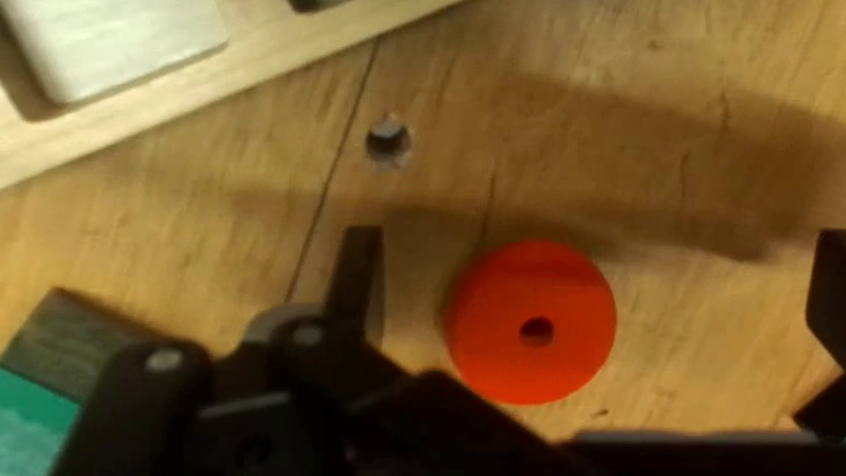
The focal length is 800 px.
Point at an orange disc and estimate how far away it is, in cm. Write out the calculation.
Location: (531, 308)
Opposite edges: (447, 322), (615, 322)
Size in the image = 615 − 447 = 168 px
Real size ≈ 3.6 cm
Distance from the camera = focal length × real size / size in the image = 800 × 3.6 / 168 = 17.1 cm
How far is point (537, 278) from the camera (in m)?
0.165
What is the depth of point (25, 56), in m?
0.146
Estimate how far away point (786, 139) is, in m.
0.172
